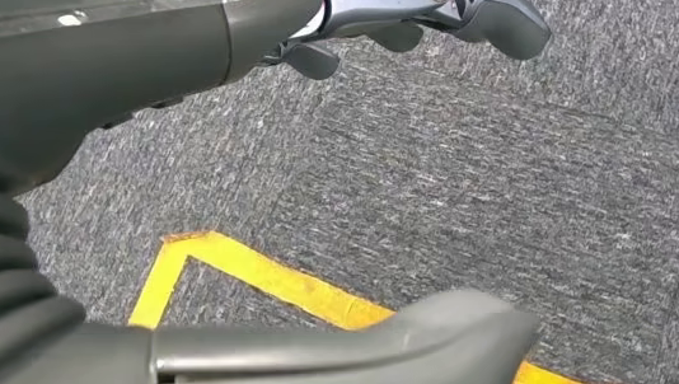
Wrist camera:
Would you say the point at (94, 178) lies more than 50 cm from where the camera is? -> yes
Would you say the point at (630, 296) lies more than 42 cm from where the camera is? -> yes
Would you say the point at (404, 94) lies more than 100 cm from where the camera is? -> no
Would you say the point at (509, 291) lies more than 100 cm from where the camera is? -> no
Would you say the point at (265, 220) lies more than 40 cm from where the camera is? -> yes
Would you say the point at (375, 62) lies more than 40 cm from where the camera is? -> yes
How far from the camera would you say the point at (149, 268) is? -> 72.0 cm
